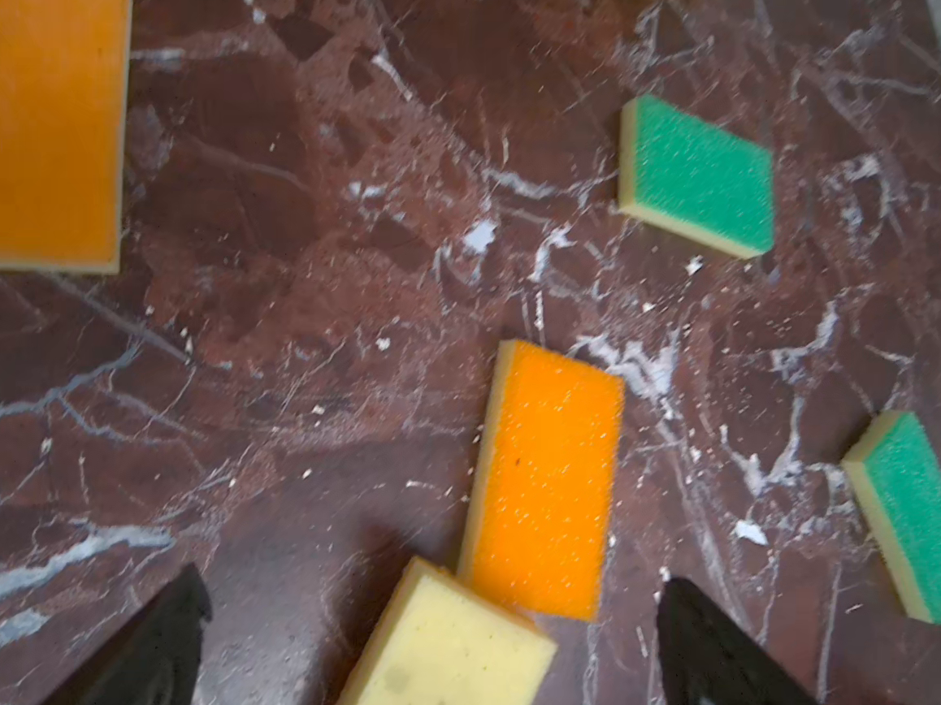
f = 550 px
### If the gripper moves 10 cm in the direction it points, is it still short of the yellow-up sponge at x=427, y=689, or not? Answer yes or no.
no

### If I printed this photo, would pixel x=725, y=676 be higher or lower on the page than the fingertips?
lower

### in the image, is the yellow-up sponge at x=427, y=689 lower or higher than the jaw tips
lower

